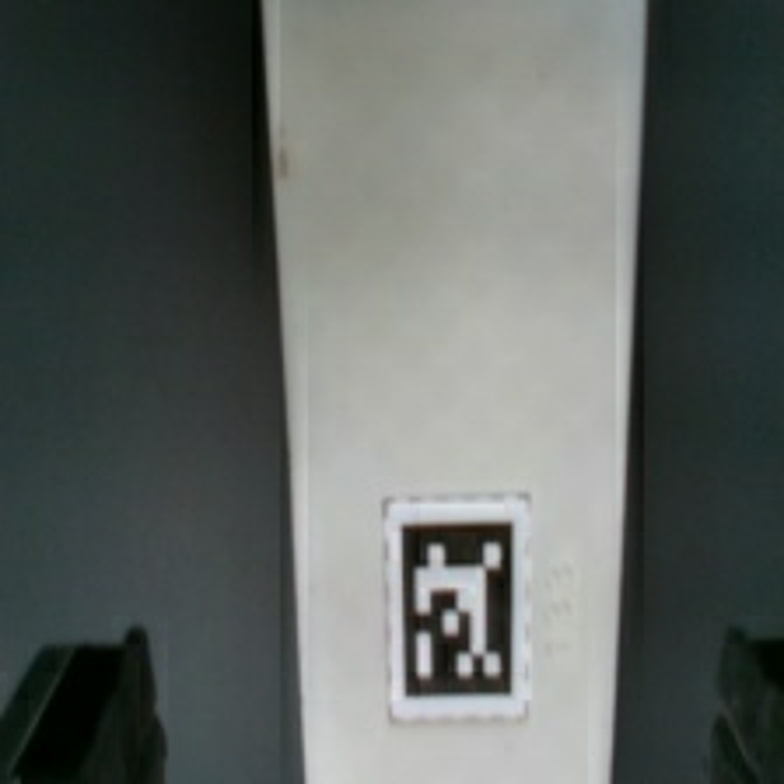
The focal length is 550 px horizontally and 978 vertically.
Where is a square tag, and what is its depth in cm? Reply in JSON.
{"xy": [456, 568], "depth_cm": 10.2}
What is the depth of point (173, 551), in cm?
13.5
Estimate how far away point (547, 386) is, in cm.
9.7
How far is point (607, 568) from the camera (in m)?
0.102
